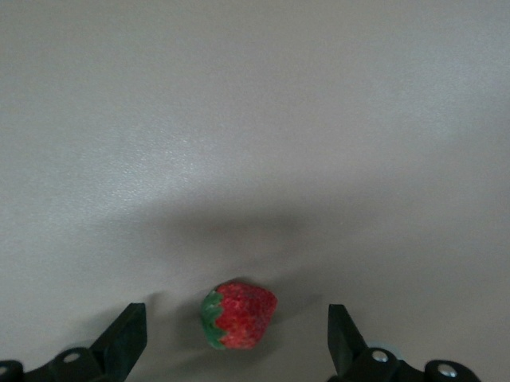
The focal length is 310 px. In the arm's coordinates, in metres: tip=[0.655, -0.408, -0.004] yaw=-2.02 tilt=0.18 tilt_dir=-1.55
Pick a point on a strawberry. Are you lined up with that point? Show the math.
Strawberry: at (237, 309)
Spot straight below the gripper: (238, 311)
Gap right in the image: about -0.002 m
Gap up in the image: about 0.007 m
Image right, in the arm's axes = (cos(yaw), sin(yaw)) = (cos(-2.02), sin(-2.02)) = (-0.434, -0.901)
Image up, in the arm's axes = (-sin(yaw), cos(yaw)) = (0.901, -0.434)
Move = gap right * image right + gap up * image up = -0.002 * (-0.434, -0.901) + 0.007 * (0.901, -0.434) = (0.007, -0.001) m
New position = tip + move = (0.655, -0.408) + (0.007, -0.001) = (0.662, -0.409) m
Distance to move = sqrt(0.007^2 + (-0.001)^2) = 0.007 m
Lined up (within 0.02 m)? 0.007 < 0.02, so yes
